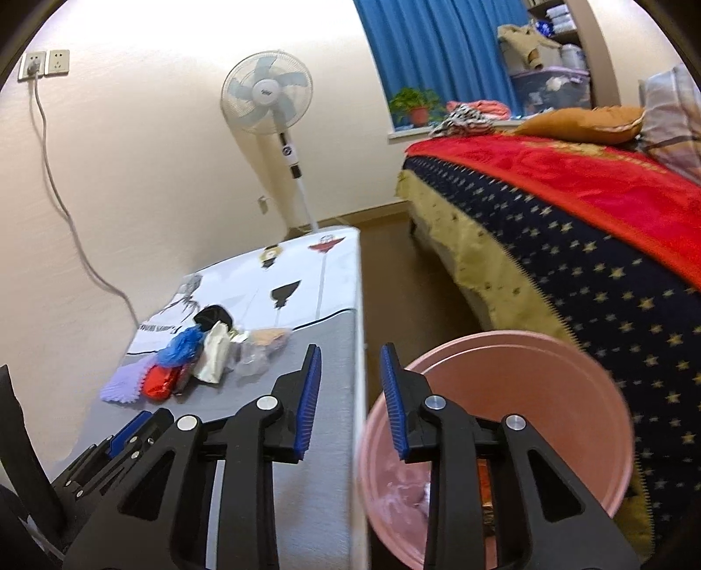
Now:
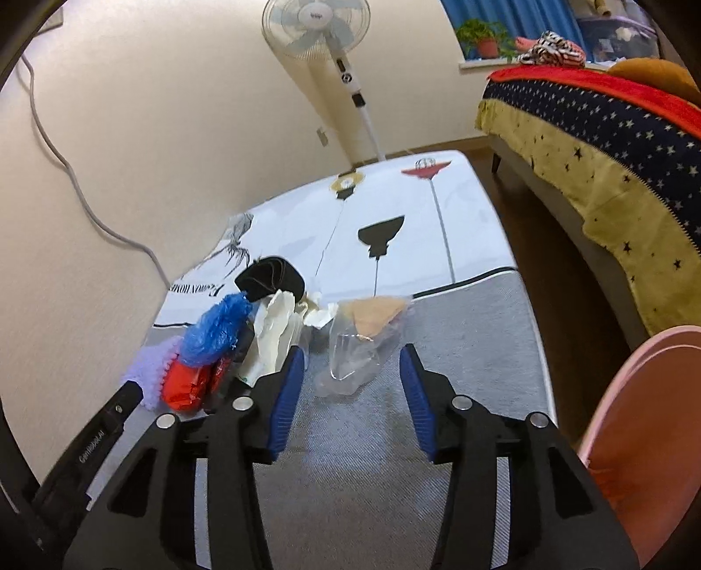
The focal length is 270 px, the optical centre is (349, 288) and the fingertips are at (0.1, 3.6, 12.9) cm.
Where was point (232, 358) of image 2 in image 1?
[191, 361]
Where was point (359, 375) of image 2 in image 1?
[259, 367]
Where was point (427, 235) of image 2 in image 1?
[310, 291]
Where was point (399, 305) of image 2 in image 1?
[283, 331]
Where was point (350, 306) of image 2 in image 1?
[257, 331]
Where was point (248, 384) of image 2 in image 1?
[200, 379]
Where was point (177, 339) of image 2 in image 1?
[152, 356]
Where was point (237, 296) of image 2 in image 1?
[194, 327]
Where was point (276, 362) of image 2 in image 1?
[215, 363]
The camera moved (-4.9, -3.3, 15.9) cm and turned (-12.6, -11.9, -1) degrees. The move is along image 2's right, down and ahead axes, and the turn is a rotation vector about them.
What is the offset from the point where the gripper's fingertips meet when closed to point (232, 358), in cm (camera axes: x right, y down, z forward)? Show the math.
Match in image 1: (191, 361)
Lens distortion: too large to triangulate
Depth ≈ 18.9 cm
Right of the camera ≈ -9.1 cm
Down from the camera ≈ 5.4 cm
Offset = (right, down, depth) − fingertips = (-9.1, 5.4, 18.9) − (0.1, 3.6, 12.9) = (-9.2, 1.8, 6.0) cm
If I closed now, would that point be between the fingertips? no
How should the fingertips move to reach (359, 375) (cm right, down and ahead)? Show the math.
Match in image 1: (259, 367)
Lens distortion: too large to triangulate
Depth ≈ 16.7 cm
Right of the camera ≈ 0.6 cm
Down from the camera ≈ 5.6 cm
Offset = (right, down, depth) − fingertips = (0.6, 5.6, 16.7) − (0.1, 3.6, 12.9) = (0.5, 2.0, 3.8) cm
If I closed now, would that point be between the fingertips? no
